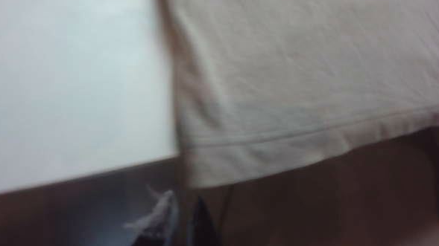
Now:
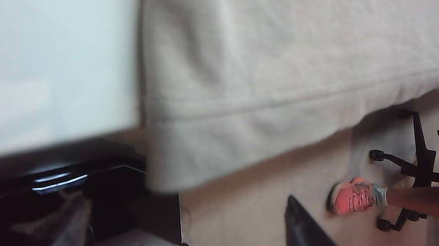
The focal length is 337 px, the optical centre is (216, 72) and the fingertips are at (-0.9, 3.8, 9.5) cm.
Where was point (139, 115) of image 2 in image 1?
[180, 149]
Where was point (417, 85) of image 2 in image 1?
[401, 124]
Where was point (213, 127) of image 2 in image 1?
[221, 152]
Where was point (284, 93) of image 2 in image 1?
[269, 132]
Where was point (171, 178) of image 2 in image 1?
[199, 180]
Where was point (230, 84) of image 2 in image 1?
[229, 127]
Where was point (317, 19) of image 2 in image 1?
[287, 86]
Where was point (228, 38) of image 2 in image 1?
[223, 102]
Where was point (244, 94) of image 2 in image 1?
[239, 133]
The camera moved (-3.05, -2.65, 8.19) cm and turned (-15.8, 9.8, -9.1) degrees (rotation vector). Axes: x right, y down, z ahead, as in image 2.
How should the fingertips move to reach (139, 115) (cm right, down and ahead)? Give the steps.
Match in image 1: (180, 149)
Lens distortion: small
Without the rotation = (180, 149) rotated by (15.8, -9.8, 9.1) degrees = (117, 45)
Shift in y = 45 − 115 = -70 px
Pixels from centre = 45 − 72 = -27 px
Depth = (focal length × move down − pixels from centre × move ahead) ÷ shift = (337 × (-2.65) − (-27) × 8.19) ÷ (-70) = (-893.05 − (-221.13)) ÷ (-70) = -671.92 ÷ (-70) = 9.6 cm
Right of the camera = (x − centre x) × depth ÷ focal length = (139 − 216) × 9.6 ÷ 337 = -2.2 cm
Down from the camera = (y − centre y) × depth ÷ focal length = (115 − 72) × 9.6 ÷ 337 = 1.2 cm
Offset = (right, down, depth) − fingertips = (-2.2, 1.2, 9.6) − (-0.9, 3.8, 9.5) = (-1.3, -2.6, 0.1) cm
Would the fingertips close on that exact spot? no
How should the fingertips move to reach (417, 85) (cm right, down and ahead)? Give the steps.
Match in image 1: (401, 124)
Lens distortion: small
Without the rotation = (401, 124) rotated by (15.8, -9.8, 9.1) degrees = (327, 52)
Shift in x = 327 − 417 = -90 px
Pixels from centre = 327 − 216 = 111 px
Depth = (focal length × move right − pixels from centre × move ahead) ÷ shift = (337 × (-3.05) − 111 × 8.19) ÷ (-90) = (-1027.85 − 909.09) ÷ (-90) = -1936.94 ÷ (-90) = 21.5 cm
Right of the camera = (x − centre x) × depth ÷ focal length = (417 − 216) × 21.5 ÷ 337 = 12.8 cm
Down from the camera = (y − centre y) × depth ÷ focal length = (85 − 72) × 21.5 ÷ 337 = 0.8 cm
Offset = (right, down, depth) − fingertips = (12.8, 0.8, 21.5) − (-0.9, 3.8, 9.5) = (13.7, -3.0, 12.0) cm
Would the fingertips close on that exact spot? no
